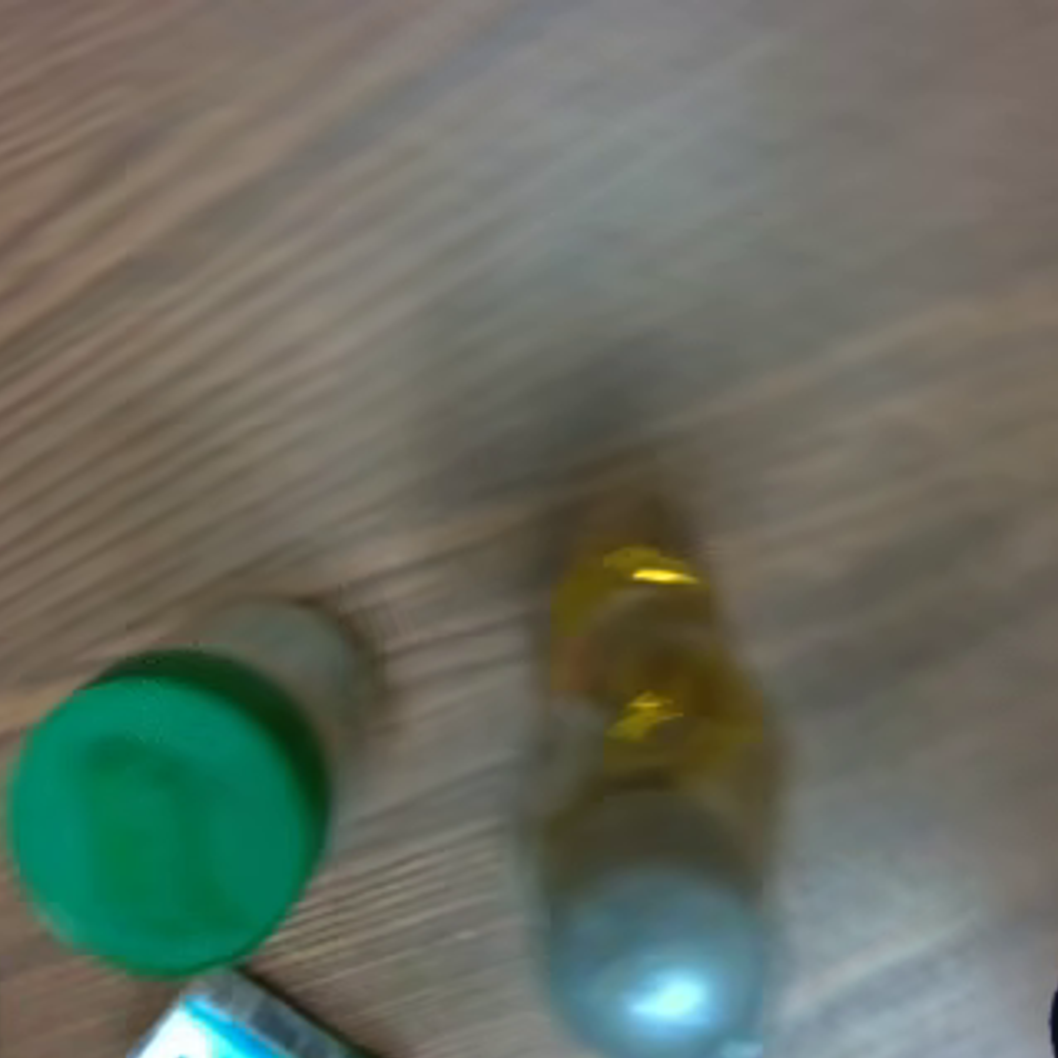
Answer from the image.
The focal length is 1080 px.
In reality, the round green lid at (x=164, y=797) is 0.065 metres wide.
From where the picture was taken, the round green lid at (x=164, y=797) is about 0.218 metres away.
